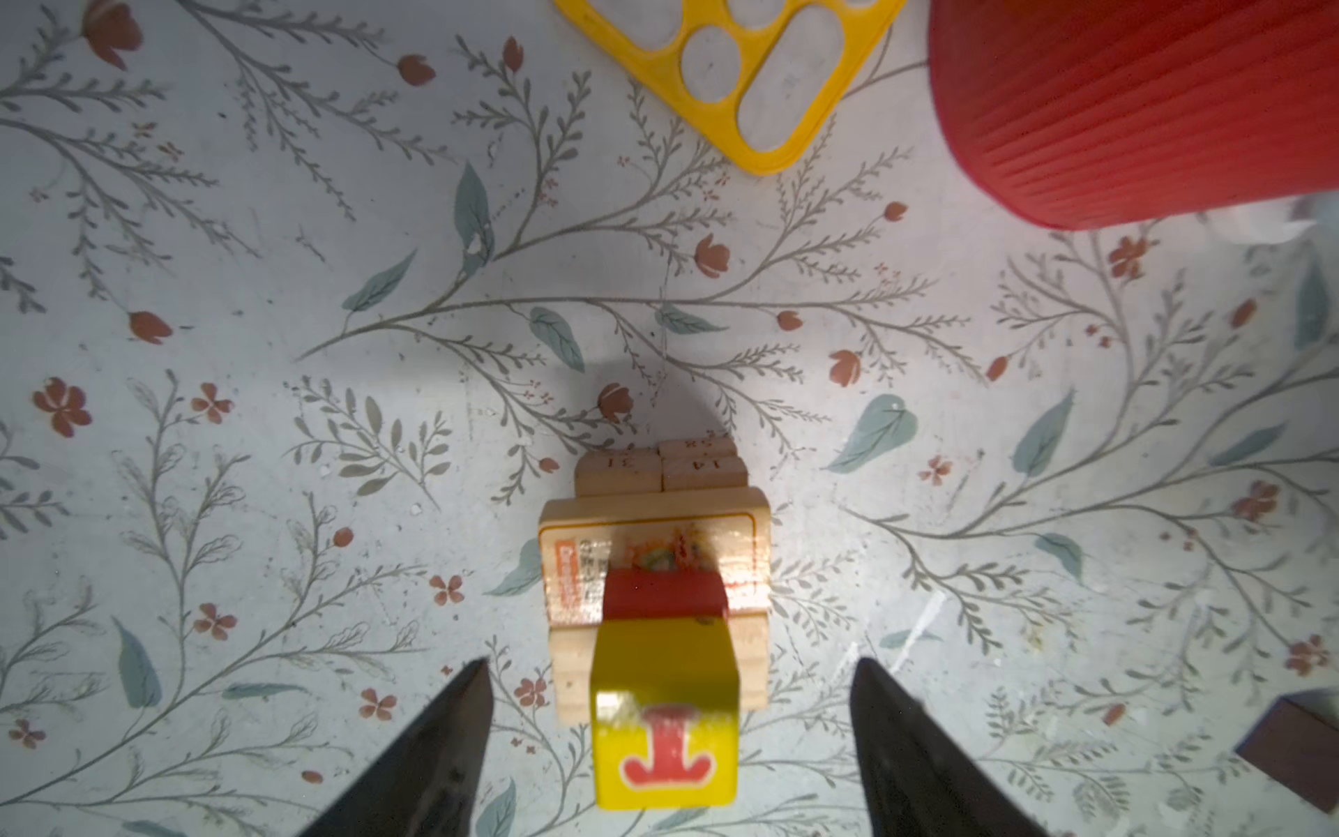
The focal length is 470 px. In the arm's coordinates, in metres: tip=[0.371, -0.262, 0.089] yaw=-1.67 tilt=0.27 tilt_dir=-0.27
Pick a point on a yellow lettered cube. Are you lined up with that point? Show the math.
Yellow lettered cube: at (664, 696)
Where the gripper would land: (665, 691)
Error right in the image ≈ 0.000 m
Error up in the image ≈ 0.001 m
Image right, in the arm's axes = (cos(yaw), sin(yaw)) = (cos(-1.67), sin(-1.67)) = (-0.099, -0.995)
Image up, in the arm's axes = (-sin(yaw), cos(yaw)) = (0.995, -0.099)
Move = error right * image right + error up * image up = 0.000 * (-0.099, -0.995) + 0.001 * (0.995, -0.099) = (0.001, 0.000) m
Target = tip + move = (0.371, -0.262) + (0.001, 0.000) = (0.372, -0.262) m
Distance to move = sqrt(0.001^2 + 0.000^2) = 0.001 m
Lined up (within 0.02 m)? 0.001 < 0.02, so yes
